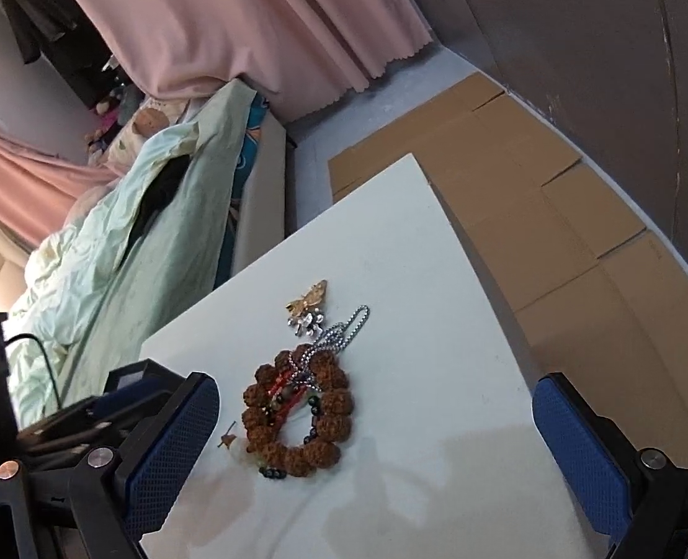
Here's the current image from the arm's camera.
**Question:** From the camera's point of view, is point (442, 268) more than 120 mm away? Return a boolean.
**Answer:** true

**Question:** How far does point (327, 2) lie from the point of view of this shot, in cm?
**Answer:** about 121.2 cm

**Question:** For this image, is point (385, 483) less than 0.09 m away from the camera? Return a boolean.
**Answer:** false

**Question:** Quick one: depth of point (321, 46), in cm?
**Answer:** about 137.1 cm

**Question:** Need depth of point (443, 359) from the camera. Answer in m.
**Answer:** about 0.206 m

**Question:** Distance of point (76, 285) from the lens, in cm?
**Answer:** about 82.9 cm

